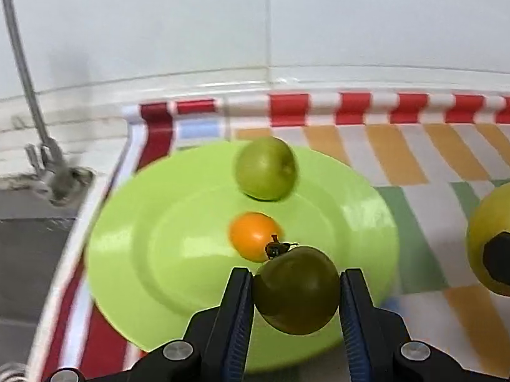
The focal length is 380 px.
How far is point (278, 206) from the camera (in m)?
0.303
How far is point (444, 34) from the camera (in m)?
0.386
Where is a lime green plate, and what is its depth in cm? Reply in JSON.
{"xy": [160, 258], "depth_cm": 25.6}
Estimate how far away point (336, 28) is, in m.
0.373
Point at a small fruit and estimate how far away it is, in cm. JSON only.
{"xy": [267, 165], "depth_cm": 28.5}
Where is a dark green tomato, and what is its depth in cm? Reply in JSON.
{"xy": [294, 291], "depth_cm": 11.1}
